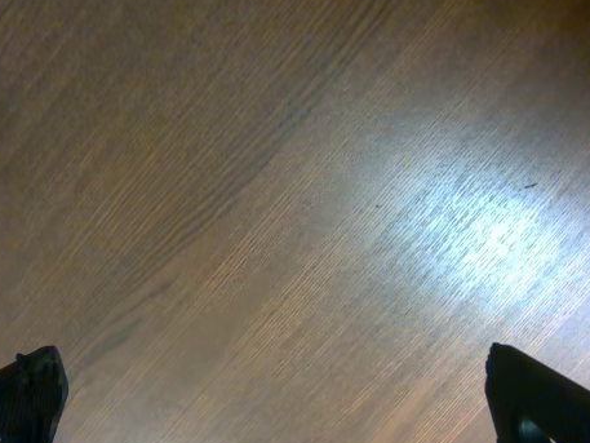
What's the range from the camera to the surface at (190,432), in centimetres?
32.8
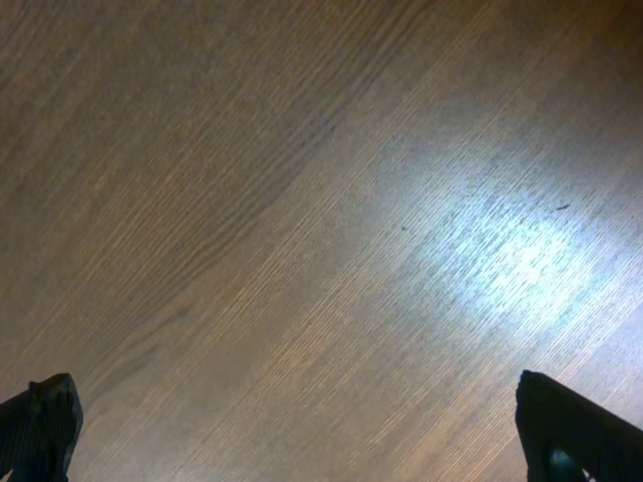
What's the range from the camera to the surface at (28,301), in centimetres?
27.2
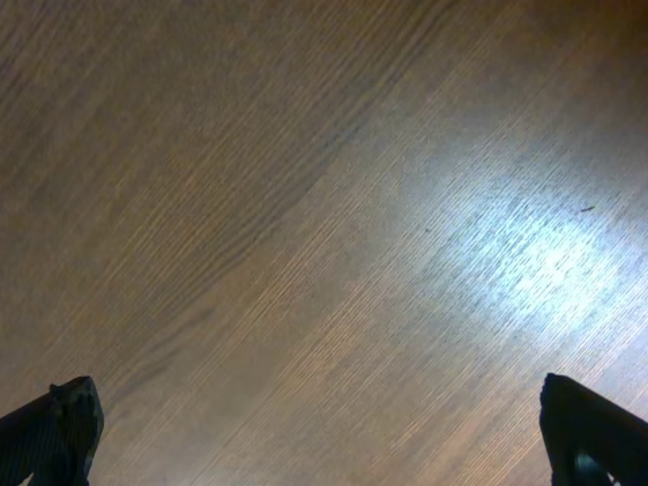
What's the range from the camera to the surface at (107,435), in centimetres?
30.9
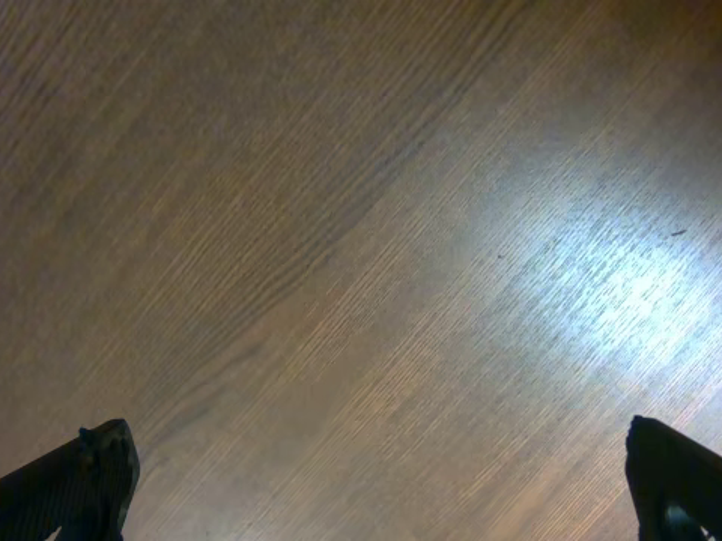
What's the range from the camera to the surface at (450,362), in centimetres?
31.9
